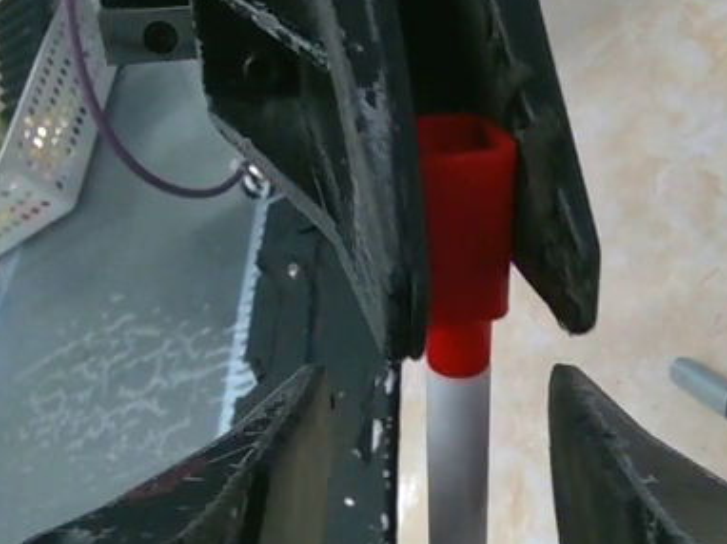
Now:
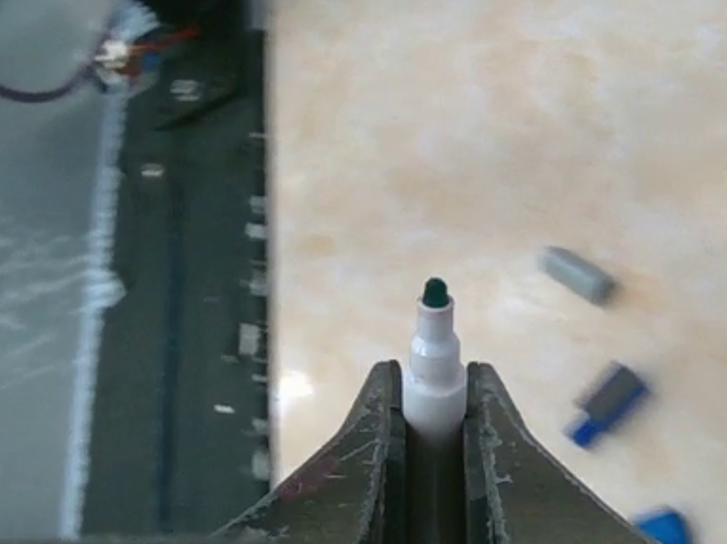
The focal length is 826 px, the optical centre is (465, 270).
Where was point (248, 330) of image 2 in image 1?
[377, 425]
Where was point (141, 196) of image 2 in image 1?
[283, 293]
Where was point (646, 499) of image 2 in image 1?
out of view
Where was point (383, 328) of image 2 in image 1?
[508, 430]
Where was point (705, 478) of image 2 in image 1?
out of view
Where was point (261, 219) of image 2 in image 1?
hidden
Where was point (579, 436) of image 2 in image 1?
out of view
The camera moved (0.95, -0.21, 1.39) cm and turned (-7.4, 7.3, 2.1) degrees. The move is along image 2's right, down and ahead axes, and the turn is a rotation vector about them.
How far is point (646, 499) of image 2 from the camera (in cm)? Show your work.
Match in image 1: out of view, so can't triangulate
Depth by eye ≈ 28.7 cm
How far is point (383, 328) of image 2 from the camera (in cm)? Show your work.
Match in image 1: (508, 430)
Lens distortion: small
Corrected for the turn = (508, 430) rotated by (7.4, -7.3, -2.1) degrees = (406, 322)
Parallax in x = 406 - 383 = 23 px
Pixels from centre = 406 - 465 = -59 px
Depth = (focal length × move right - pixels from centre × move ahead) / parallax = (826 × 0.95 - (-59) × 1.39) / 23 = (784.7 - (-82.01)) / 23 = 866.71 / 23 = 37.7 cm
